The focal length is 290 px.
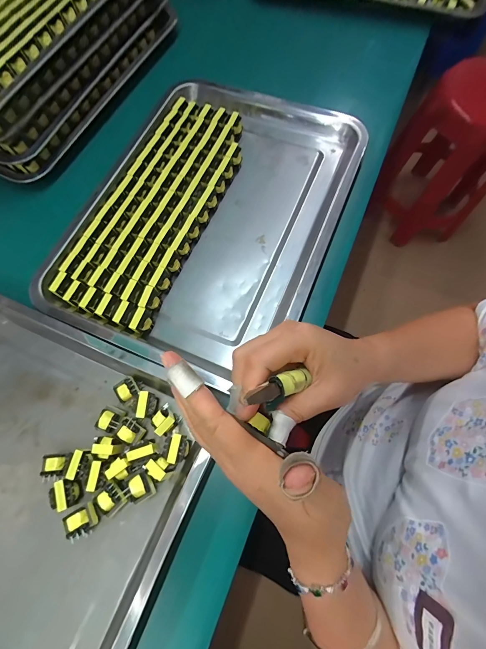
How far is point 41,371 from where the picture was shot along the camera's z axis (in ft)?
1.027

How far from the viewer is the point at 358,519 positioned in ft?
1.063

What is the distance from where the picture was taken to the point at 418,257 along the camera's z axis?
4.570ft

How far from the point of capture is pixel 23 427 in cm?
29.7

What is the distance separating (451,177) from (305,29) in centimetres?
76.6

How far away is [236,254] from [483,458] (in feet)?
0.959

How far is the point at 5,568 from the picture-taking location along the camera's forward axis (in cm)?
25.7

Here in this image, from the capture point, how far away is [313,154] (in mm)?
396

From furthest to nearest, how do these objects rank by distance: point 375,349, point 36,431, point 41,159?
point 41,159 > point 36,431 > point 375,349

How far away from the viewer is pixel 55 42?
364mm

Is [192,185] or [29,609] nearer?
[29,609]

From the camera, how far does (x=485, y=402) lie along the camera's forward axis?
0.235 meters

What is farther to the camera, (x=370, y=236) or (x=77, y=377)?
(x=370, y=236)

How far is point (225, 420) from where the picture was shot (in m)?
0.176

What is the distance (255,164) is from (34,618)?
20.31 inches

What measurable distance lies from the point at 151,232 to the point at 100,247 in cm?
6.0

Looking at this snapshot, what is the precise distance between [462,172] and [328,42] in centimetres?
70.0

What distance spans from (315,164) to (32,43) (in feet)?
1.193

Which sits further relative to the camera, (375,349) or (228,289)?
(228,289)

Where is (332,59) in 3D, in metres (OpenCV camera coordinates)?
(0.194, -0.578, 0.643)

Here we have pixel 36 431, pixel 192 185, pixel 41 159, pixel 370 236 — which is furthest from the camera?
pixel 370 236

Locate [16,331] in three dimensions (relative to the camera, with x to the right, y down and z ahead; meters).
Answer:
(-0.250, 0.008, 0.324)

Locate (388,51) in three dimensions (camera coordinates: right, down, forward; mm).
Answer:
(285, -532, 575)
